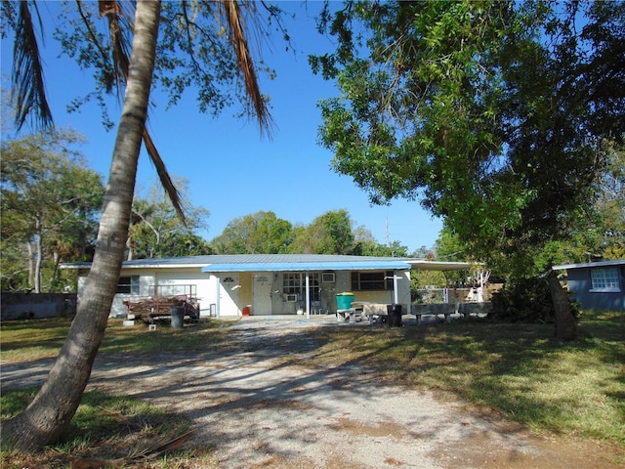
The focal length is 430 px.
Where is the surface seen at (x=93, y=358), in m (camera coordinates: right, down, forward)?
(-1.82, 1.03, 3.59)

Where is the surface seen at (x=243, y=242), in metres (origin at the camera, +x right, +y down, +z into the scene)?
(-8.74, 1.05, 54.75)

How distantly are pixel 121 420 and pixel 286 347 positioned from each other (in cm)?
631

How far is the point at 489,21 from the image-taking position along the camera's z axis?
18.6 ft

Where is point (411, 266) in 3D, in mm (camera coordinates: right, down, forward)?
(4584, 1468, 19938)

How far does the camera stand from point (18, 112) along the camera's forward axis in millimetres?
3752

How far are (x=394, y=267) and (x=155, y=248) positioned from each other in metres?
25.1

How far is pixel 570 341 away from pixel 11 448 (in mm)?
10720

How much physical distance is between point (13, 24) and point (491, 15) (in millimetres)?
5678

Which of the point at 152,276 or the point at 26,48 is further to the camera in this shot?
the point at 152,276

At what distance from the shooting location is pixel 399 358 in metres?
8.76

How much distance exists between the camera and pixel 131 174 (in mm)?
3797

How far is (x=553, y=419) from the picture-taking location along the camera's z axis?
467 centimetres

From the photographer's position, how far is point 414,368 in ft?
25.3

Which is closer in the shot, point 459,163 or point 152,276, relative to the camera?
point 459,163

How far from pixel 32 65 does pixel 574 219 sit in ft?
31.7

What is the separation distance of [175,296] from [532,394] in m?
15.1

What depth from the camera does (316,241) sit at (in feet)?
139

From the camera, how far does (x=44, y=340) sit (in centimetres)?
1295

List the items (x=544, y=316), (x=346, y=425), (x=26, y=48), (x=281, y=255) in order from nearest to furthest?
(x=26, y=48)
(x=346, y=425)
(x=544, y=316)
(x=281, y=255)

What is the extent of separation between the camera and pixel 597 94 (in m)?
6.91

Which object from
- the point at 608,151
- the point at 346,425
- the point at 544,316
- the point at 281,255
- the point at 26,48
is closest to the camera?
the point at 26,48

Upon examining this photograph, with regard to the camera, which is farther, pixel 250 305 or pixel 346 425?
pixel 250 305
